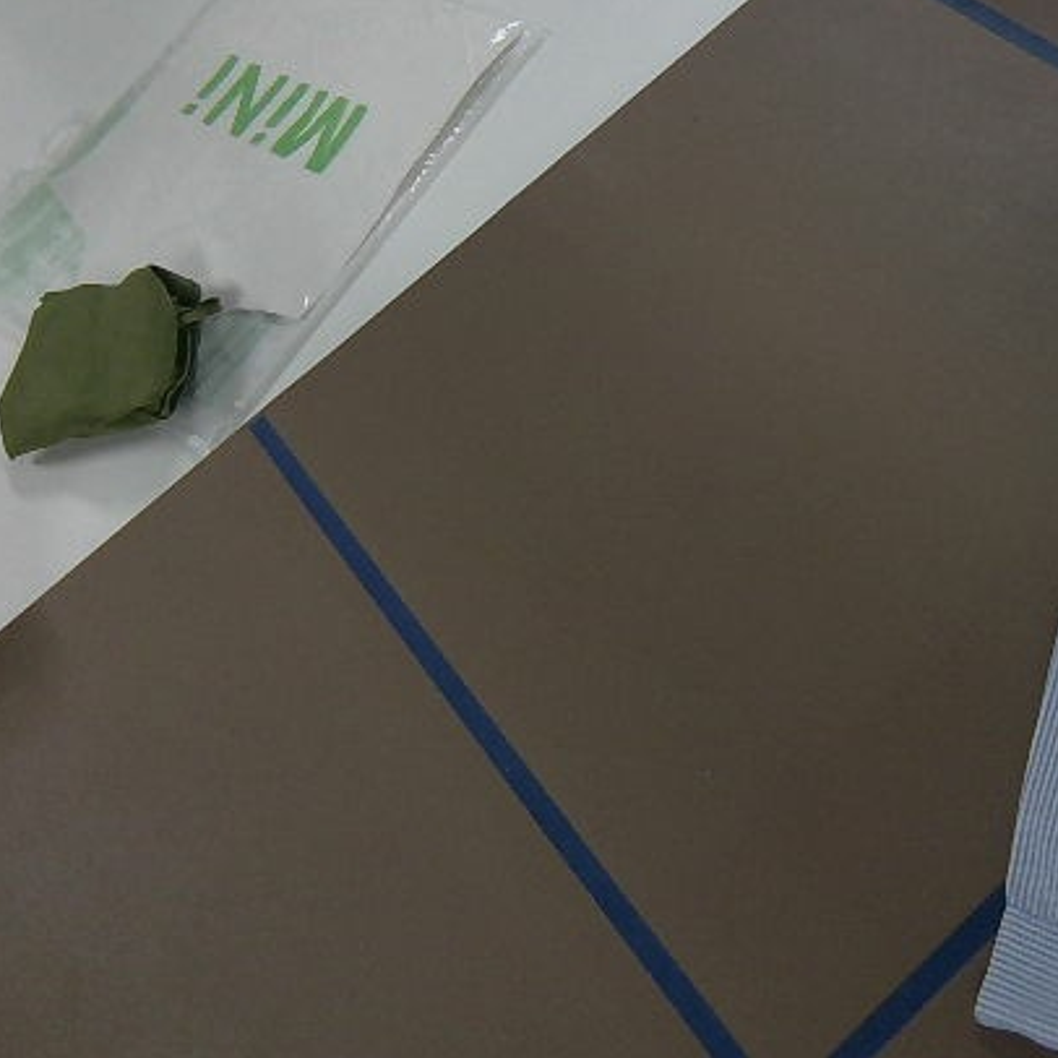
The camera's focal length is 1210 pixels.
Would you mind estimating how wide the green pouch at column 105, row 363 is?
122 mm.
